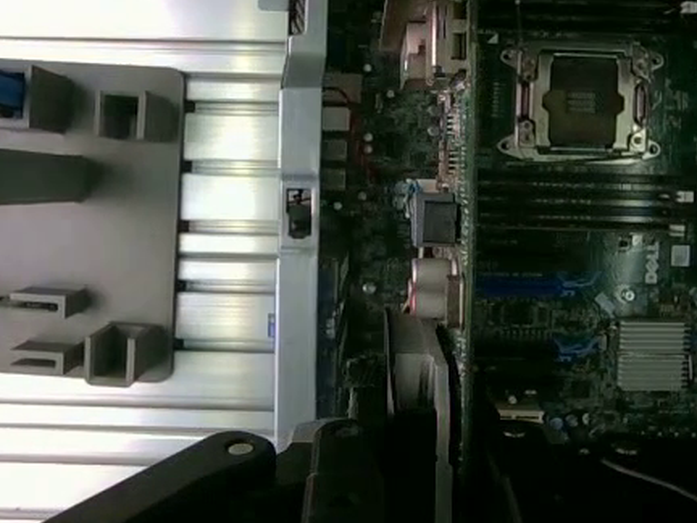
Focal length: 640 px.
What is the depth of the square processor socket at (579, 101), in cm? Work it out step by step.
Physical size ≈ 8.3 cm
Edge pixels: (517, 101), (649, 101)
Apparent size = 649 - 517 = 132 px
Distance = focal length · physical size / apparent size = 640 · 8.3 / 132 = 40.2 cm
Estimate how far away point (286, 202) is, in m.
0.253
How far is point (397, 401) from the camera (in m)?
0.130
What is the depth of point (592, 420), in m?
0.404
